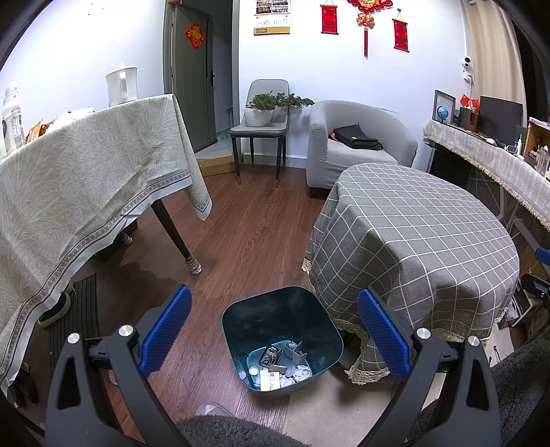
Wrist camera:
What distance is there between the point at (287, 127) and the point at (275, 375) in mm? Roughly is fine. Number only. 1568
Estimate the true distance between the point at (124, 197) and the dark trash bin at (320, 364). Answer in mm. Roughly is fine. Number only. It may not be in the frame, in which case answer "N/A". 665
